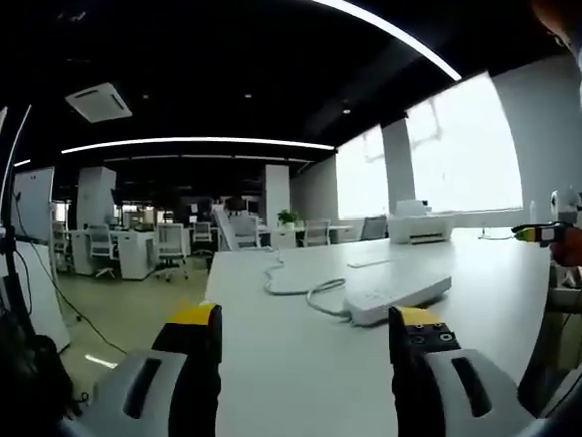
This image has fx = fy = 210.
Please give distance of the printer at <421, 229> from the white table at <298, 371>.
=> 121.4 centimeters
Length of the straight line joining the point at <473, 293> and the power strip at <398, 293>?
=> 18.7 centimeters
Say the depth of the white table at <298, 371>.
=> 18.0 centimeters
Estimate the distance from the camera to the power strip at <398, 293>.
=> 29.7 centimeters
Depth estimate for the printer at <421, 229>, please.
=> 110.5 centimeters
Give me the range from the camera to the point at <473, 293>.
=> 27.9 centimeters
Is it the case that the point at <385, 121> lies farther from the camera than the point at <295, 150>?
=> no
